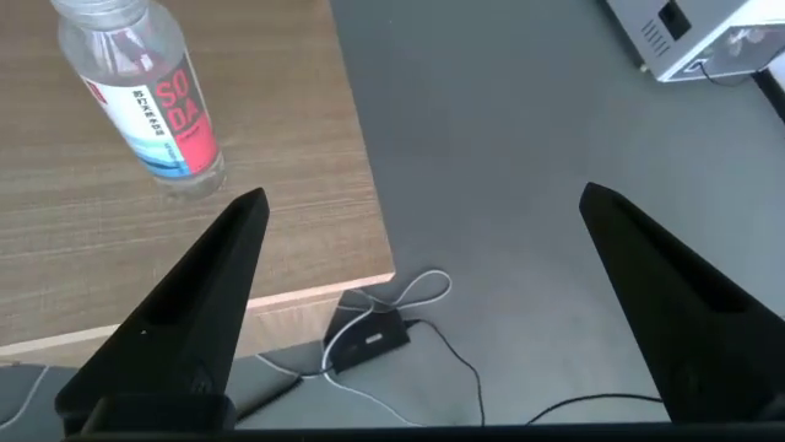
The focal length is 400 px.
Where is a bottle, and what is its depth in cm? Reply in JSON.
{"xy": [120, 34], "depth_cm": 19.7}
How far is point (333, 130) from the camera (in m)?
0.407
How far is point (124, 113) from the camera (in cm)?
23.1
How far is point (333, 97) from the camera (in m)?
0.422
